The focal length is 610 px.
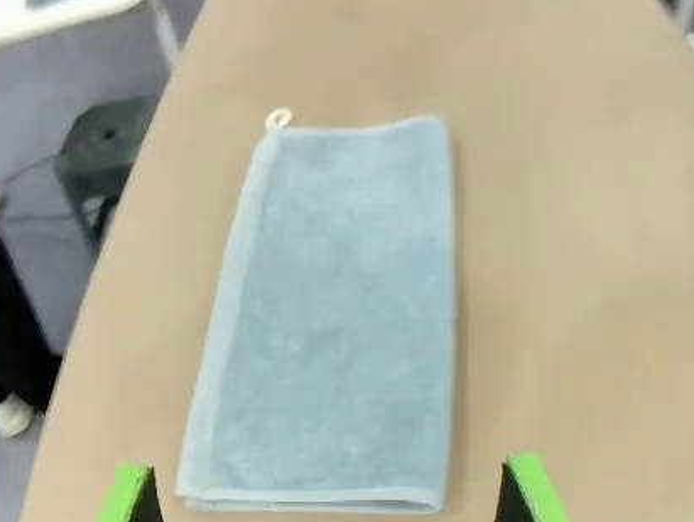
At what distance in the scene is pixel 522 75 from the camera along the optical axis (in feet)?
1.943

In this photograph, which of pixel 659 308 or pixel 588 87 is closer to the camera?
pixel 659 308

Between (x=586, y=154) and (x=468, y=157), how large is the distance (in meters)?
0.108

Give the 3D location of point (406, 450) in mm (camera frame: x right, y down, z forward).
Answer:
(37, 117, 367)

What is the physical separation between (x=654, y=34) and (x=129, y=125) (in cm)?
118.9

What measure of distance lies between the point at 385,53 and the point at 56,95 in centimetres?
219.4

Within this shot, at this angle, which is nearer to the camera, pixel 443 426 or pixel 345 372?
pixel 443 426

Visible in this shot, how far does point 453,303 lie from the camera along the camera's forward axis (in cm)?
43.7

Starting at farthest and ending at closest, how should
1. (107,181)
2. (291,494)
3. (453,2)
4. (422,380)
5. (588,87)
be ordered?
1. (107,181)
2. (453,2)
3. (588,87)
4. (422,380)
5. (291,494)

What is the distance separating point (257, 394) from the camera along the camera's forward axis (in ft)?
1.352

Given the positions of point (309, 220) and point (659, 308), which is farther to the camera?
point (309, 220)

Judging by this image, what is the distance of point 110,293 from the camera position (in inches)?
19.21

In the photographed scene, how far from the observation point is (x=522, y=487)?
11.7cm

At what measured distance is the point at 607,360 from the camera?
1.297 feet

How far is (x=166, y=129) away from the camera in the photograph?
2.008 feet

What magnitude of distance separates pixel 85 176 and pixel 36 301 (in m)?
0.554

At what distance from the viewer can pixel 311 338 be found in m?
0.434

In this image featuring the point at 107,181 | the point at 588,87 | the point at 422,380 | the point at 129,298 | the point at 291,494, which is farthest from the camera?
the point at 107,181

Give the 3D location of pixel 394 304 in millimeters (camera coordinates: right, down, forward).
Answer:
(34, 32, 441)

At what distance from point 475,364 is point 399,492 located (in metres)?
0.106

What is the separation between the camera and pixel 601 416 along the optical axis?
1.219 feet

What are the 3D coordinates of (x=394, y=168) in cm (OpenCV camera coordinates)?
(4.1, -8.1, 52.8)

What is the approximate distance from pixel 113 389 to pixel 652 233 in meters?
0.440
